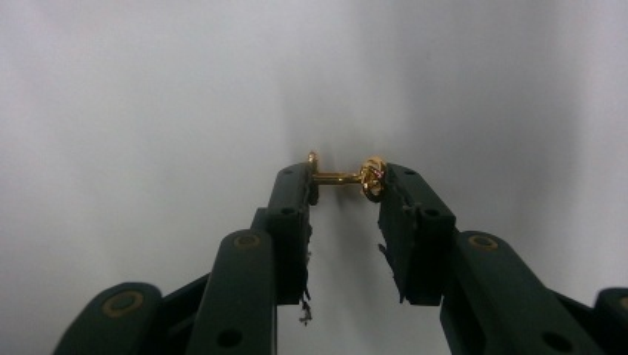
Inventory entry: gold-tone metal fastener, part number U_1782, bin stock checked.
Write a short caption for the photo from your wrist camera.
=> Gripper holding a small gold-coloured piece
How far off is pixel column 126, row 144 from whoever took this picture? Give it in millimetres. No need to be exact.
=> 112
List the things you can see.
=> Two dark gripper fingers, a small gold-coloured metal piece, a plain pale surface
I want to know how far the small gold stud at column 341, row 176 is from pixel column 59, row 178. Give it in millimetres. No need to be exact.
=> 101
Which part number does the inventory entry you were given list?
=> U_1782
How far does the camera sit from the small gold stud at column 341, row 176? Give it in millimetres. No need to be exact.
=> 108
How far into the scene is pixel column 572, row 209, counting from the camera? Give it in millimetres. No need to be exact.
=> 124
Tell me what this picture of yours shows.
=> Your two dark gripper fingers are pinching a small, shiny gold-coloured metal piece in front of a plain pale grey surface.
